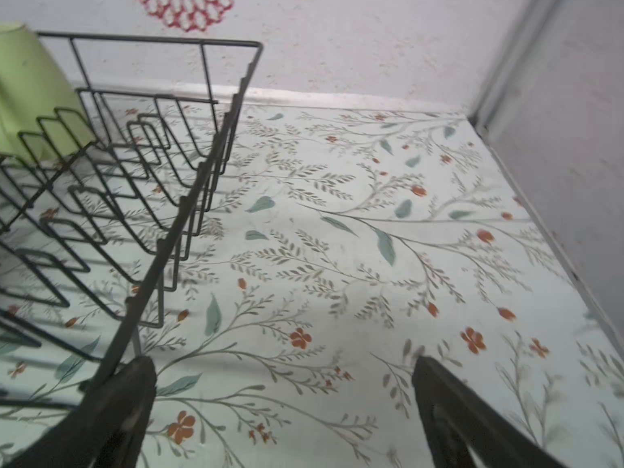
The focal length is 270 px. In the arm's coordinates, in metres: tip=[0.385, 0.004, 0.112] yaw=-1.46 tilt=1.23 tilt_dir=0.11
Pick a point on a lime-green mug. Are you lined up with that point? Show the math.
Lime-green mug: pixel (16, 83)
Going straight down, the gripper lands at: (288, 430)
Gap right in the image ≈ -0.219 m
Gap up in the image ≈ 0.196 m
Image right, in the arm's axes = (cos(yaw), sin(yaw)) = (cos(-1.46), sin(-1.46)) = (0.111, -0.994)
Image up, in the arm's axes = (-sin(yaw), cos(yaw)) = (0.994, 0.111)
Move = gap right × image right + gap up × image up = -0.219 × (0.111, -0.994) + 0.196 × (0.994, 0.111) = (0.171, 0.239) m
Goal = tip + move = (0.385, 0.004) + (0.171, 0.239) = (0.556, 0.243) m
Length of the move = √(0.171² + 0.239²) = 0.294 m
Lined up (within 0.02 m)? 0.294 ≥ 0.02, so no
